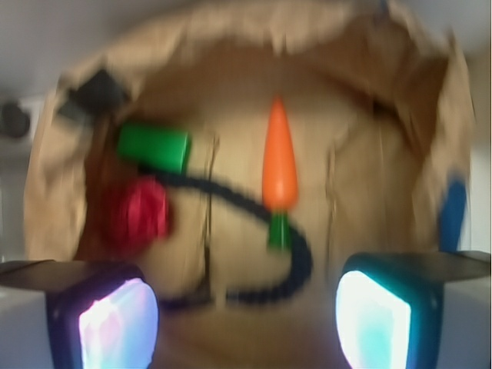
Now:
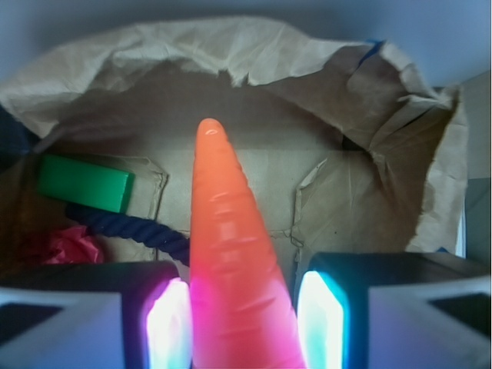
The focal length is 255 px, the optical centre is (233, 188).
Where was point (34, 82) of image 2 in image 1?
[130, 54]
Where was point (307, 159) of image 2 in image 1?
[340, 122]
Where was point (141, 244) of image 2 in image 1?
[198, 196]
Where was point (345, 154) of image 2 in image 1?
[376, 117]
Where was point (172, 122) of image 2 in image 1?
[222, 95]
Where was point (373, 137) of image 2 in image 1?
[395, 94]
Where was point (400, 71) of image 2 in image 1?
[408, 30]
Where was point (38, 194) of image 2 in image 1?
[117, 155]
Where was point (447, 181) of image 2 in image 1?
[453, 117]
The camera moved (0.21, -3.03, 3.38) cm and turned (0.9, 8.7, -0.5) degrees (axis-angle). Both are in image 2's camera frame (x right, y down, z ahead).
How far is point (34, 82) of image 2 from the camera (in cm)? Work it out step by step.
In image 1: (130, 54)
Lens distortion: too large to triangulate
Depth by eye ≈ 9.1 cm
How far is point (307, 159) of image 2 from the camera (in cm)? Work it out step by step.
In image 1: (340, 122)
Lens distortion: small
Without the rotation = (340, 122) rotated by (-0.9, -8.7, 0.5) degrees = (297, 130)
Disparity in y = 130 - 159 = -29 px
Pixels from centre = 130 - 188 = -58 px
Depth = (focal length × move down - pixels from centre × move ahead) / disparity = (255 × (-3.03) - (-58) × 3.38) / (-29) = (-772.65 - (-196.04)) / (-29) = -576.61 / (-29) = 19.9 cm
